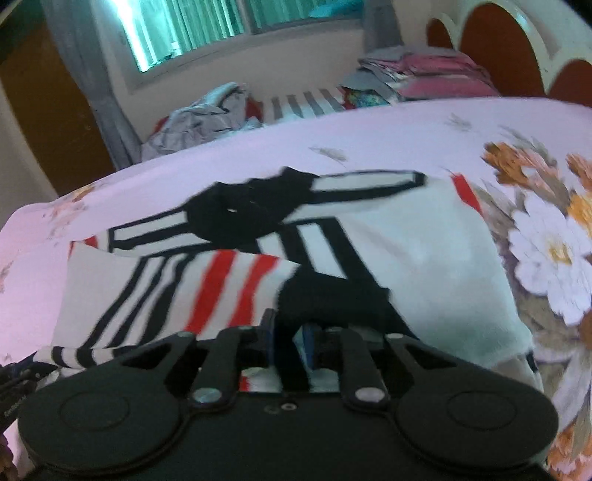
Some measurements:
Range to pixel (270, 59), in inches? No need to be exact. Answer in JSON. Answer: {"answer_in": 55}
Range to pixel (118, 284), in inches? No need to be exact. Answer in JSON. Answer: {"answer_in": 10}
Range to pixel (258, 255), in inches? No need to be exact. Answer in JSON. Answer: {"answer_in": 9}
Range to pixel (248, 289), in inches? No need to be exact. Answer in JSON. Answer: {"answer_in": 8}
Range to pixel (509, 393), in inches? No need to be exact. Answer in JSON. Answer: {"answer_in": 2}
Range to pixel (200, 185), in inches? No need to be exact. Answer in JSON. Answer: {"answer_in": 14}
